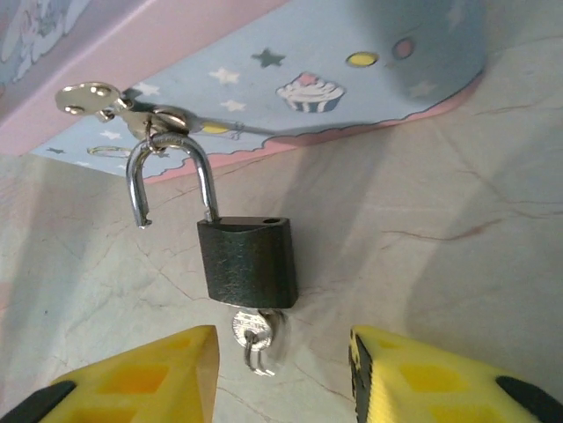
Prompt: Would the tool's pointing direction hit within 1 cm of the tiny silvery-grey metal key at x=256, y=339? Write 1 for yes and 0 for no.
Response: 0

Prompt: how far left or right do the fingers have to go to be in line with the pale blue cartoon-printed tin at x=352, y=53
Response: 1.5 cm right

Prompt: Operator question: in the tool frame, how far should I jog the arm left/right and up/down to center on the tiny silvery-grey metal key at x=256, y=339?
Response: 0.9 cm left, then 2.2 cm down

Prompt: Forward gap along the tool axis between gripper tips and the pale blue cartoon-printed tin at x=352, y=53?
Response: About 1.4 cm

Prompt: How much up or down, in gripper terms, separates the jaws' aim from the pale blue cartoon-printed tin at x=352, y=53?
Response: 7.0 cm up

